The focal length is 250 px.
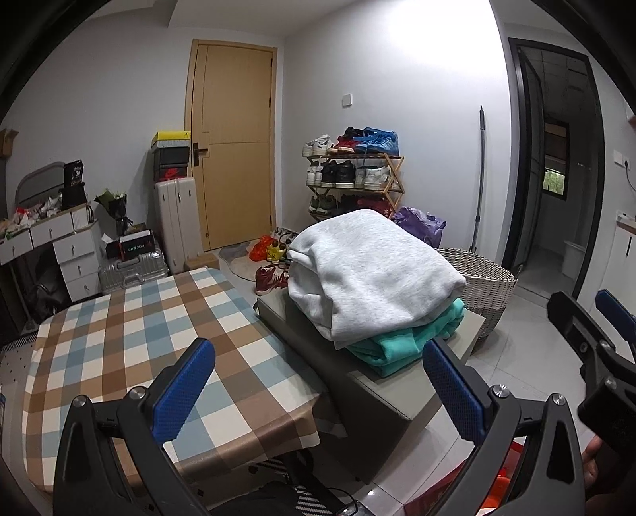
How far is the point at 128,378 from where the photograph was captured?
339mm

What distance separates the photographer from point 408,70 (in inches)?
41.75

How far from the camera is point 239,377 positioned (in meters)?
0.400

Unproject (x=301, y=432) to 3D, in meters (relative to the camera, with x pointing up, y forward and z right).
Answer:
(-0.268, 0.340, -0.027)

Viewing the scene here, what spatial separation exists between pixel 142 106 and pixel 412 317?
2344mm

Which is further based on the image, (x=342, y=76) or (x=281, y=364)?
(x=342, y=76)

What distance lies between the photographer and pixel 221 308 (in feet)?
1.980

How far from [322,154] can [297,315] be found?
4.168ft

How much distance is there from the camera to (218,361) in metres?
0.431

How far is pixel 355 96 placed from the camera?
142.9 centimetres

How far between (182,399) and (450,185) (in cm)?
142.2

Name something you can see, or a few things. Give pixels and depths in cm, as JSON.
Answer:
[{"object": "checked tablecloth", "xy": [131, 329], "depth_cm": 47.0}, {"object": "folded teal garment", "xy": [402, 345], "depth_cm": 34.3}, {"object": "grey sweatshirt", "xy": [369, 273], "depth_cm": 38.8}, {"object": "door", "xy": [235, 146], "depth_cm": 199.2}, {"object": "grey ottoman", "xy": [369, 381], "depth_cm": 34.5}]

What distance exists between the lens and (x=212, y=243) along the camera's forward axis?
2.183 m

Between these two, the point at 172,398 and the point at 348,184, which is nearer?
the point at 172,398

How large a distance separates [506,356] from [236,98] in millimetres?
2834

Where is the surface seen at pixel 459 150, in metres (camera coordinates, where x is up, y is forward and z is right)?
(0.650, 1.042, 0.760)

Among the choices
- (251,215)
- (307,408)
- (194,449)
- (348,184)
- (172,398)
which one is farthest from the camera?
(251,215)

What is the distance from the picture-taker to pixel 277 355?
464mm
